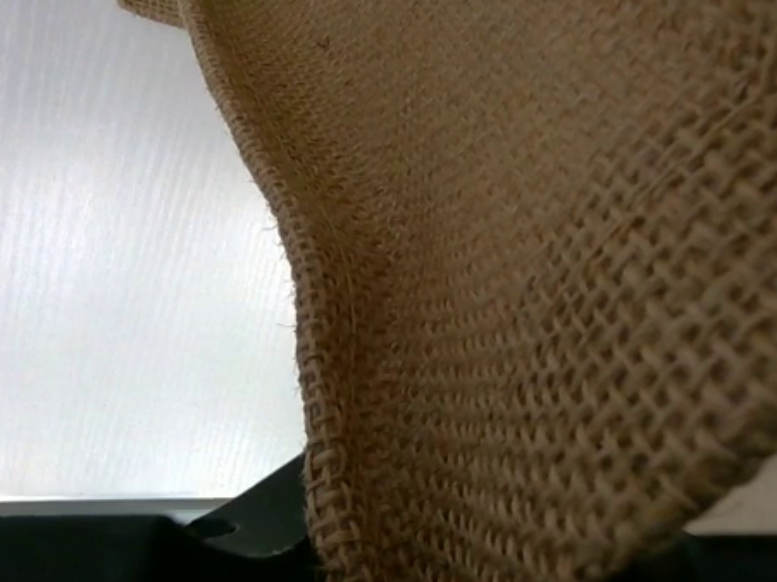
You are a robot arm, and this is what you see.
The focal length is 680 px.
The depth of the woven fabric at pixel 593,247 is 70 millimeters.
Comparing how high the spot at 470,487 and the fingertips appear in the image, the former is lower.
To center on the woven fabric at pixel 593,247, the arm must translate right.
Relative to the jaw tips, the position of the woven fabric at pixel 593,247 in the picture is higher.
